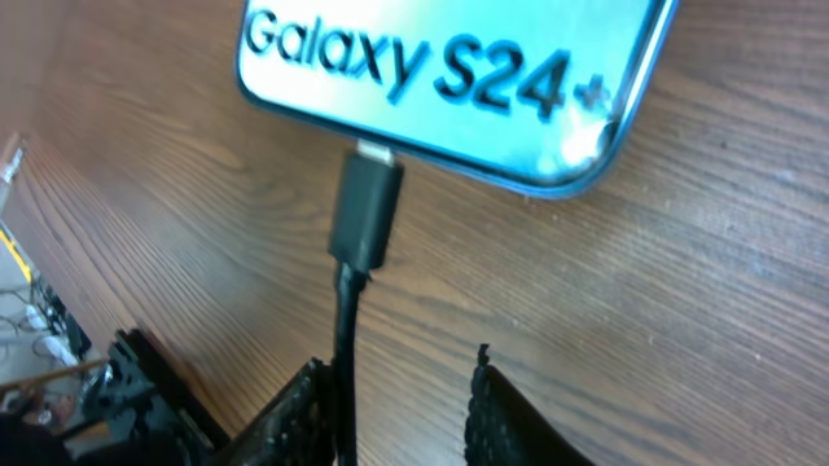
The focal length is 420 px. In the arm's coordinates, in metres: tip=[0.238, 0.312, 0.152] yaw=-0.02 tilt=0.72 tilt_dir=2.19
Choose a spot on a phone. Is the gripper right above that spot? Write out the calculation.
Phone: pixel (487, 84)
Going straight down, the gripper lands at: (542, 326)
Offset right in the image: about 0.029 m (measured in the arm's xy plane; from this camera angle, the point appears left of the landing spot)
Offset up in the image: about 0.051 m
Image right, in the arm's axes = (cos(yaw), sin(yaw)) = (cos(-0.02), sin(-0.02)) = (1.000, -0.020)
Image up, in the arm's axes = (-sin(yaw), cos(yaw)) = (0.020, 1.000)
Move = offset right * image right + offset up * image up = 0.029 * (1.000, -0.020) + 0.051 * (0.020, 1.000) = (0.030, 0.050) m
Target = tip + move = (0.238, 0.312) + (0.030, 0.050) = (0.268, 0.362) m
Length of the move = sqrt(0.030^2 + 0.050^2) = 0.058 m
Lined up (within 0.02 m)? 0.058 >= 0.02, so no
